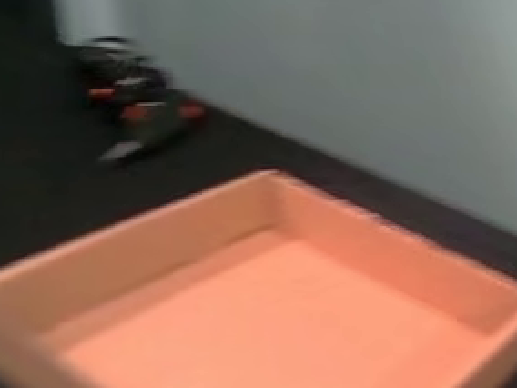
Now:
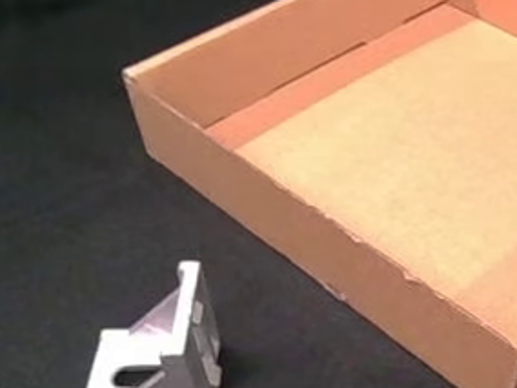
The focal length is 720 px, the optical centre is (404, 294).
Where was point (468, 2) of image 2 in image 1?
[285, 227]
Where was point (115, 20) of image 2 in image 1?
out of view
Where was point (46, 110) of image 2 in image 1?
out of view
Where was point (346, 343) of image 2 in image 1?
out of view
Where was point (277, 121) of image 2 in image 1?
[104, 328]
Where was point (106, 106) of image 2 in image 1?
out of view
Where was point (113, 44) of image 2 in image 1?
out of view
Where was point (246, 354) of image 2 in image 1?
out of view
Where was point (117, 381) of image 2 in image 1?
out of view
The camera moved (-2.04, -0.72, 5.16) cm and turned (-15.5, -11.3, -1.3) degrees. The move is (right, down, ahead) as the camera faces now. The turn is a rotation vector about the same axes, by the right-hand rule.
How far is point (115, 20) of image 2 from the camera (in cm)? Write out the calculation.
In image 1: out of view, so can't triangulate
Estimated depth ≈ 38.0 cm
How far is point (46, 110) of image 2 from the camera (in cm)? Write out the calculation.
In image 1: out of view, so can't triangulate
Estimated depth ≈ 32.6 cm
